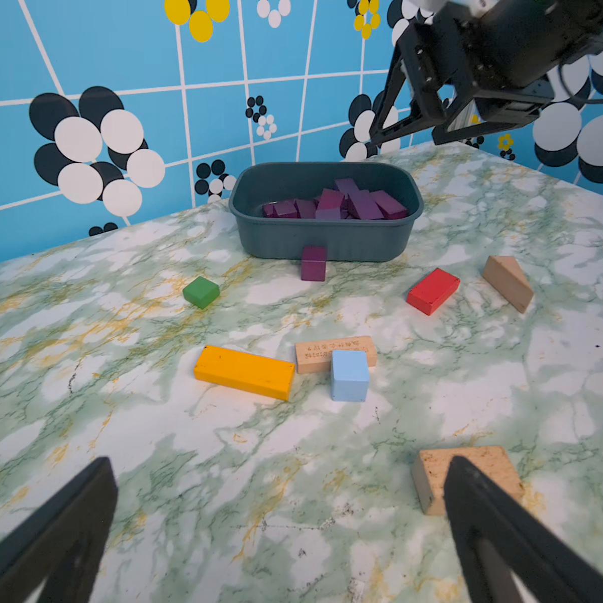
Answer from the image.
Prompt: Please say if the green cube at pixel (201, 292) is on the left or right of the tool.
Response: Left.

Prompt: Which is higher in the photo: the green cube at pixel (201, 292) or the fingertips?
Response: The green cube at pixel (201, 292).

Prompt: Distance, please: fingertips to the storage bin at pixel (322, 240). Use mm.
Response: 339 millimeters.

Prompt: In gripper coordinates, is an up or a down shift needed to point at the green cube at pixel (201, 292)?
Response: Down.

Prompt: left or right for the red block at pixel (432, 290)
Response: Right.

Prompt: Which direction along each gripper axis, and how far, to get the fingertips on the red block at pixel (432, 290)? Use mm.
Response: Right: 178 millimeters; down: 90 millimeters; forward: 270 millimeters.

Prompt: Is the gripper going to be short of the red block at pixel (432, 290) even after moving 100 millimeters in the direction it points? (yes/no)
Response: Yes.

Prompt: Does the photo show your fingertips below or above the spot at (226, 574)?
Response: Above.

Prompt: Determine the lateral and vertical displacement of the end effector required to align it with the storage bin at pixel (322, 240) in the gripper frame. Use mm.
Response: Right: 62 millimeters; down: 56 millimeters.

